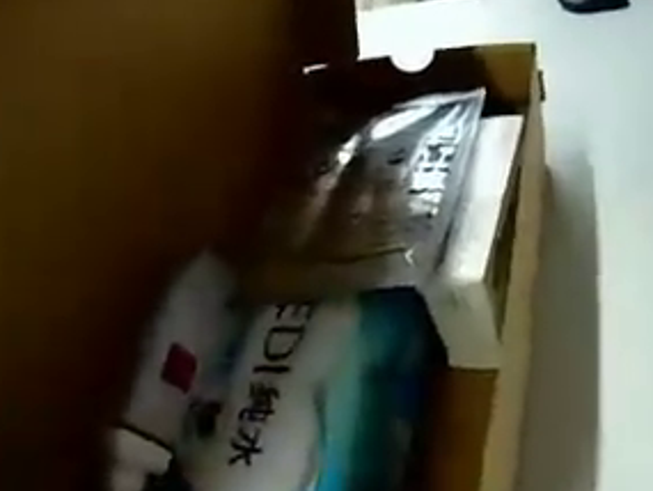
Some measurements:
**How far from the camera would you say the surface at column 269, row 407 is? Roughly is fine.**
Roughly 17 cm

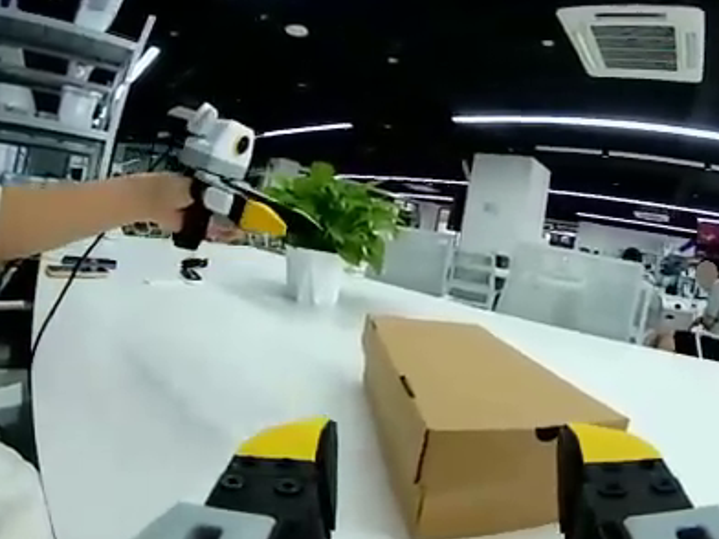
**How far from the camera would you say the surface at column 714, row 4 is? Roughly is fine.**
Roughly 115 cm

